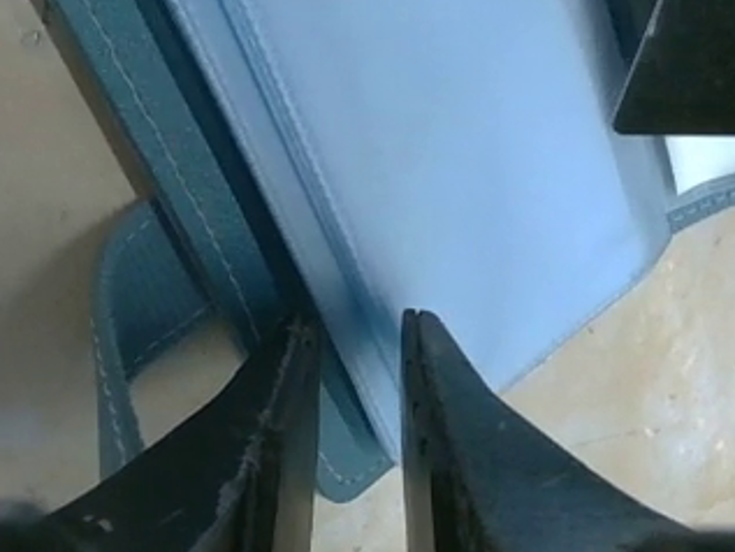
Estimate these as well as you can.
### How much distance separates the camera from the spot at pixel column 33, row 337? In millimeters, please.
135 mm

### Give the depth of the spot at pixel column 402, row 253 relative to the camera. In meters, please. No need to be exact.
0.15 m

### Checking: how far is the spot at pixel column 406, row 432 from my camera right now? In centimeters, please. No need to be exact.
13 cm

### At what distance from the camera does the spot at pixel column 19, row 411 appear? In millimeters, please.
137 mm

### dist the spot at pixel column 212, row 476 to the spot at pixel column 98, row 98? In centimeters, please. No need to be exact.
6 cm

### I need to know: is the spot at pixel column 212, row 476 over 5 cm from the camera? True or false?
true

